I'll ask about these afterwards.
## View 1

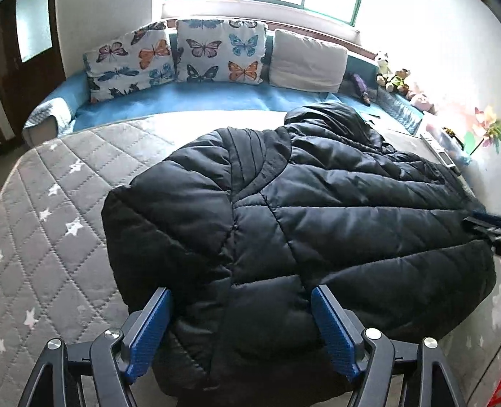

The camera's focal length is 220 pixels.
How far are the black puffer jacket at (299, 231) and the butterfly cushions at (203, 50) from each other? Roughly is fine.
Approximately 2058 mm
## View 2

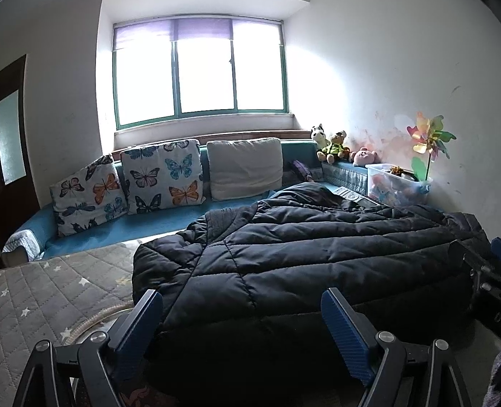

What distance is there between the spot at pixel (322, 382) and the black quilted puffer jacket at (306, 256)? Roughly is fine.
Approximately 143 mm
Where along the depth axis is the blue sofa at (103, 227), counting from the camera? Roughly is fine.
Approximately 1738 mm
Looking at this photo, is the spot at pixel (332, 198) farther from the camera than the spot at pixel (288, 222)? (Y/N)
Y
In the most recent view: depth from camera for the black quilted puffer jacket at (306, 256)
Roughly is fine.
Approximately 238 mm
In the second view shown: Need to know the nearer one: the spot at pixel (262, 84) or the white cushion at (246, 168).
The white cushion at (246, 168)
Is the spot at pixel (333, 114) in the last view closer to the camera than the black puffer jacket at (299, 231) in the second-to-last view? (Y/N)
N
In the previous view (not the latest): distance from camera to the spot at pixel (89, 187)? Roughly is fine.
Approximately 292 mm
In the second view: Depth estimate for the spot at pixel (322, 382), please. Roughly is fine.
Approximately 158 mm
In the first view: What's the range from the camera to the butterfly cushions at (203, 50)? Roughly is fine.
Approximately 1602 mm
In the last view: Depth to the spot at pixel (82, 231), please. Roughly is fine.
Approximately 1669 mm
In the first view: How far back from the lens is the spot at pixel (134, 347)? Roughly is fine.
Approximately 59 mm
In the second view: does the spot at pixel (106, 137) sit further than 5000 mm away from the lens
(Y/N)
N
